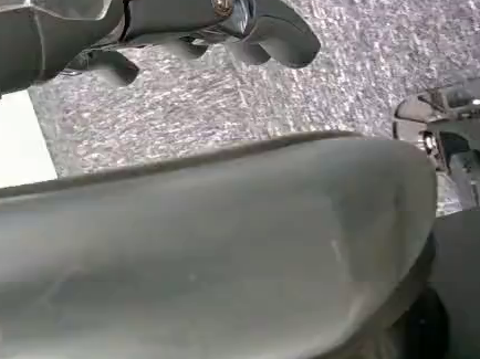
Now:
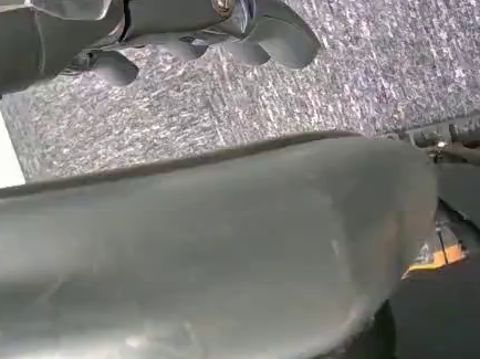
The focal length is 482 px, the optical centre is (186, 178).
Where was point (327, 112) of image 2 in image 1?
[355, 71]
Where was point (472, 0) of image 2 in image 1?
out of view
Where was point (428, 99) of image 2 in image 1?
[464, 56]
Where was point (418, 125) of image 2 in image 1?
[451, 84]
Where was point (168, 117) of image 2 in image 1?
[189, 79]
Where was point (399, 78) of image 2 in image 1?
[433, 34]
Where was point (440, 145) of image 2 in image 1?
[476, 103]
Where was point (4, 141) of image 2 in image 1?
[25, 106]
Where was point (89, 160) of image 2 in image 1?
[109, 124]
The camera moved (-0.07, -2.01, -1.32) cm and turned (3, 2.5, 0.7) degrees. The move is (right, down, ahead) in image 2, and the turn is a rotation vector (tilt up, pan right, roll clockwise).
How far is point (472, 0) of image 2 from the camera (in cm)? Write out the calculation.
Match in image 1: out of view, so can't triangulate
Estimated depth ≈ 55.4 cm
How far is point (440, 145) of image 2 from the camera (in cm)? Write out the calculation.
Match in image 1: (476, 103)
Lens distortion: small
Without the rotation = (476, 103) rotated by (-3, -2.5, -0.7) degrees = (445, 127)
Parallax in y = 127 - 145 = -18 px
Pixels from centre = 127 - 178 = -51 px
Depth = (focal length × move down - pixels from centre × move ahead) / parallax = (482 × (-2.01) - (-51) × (-1.32)) / (-18) = (-968.82 - 67.32) / (-18) = -1036.14 / (-18) = 57.6 cm
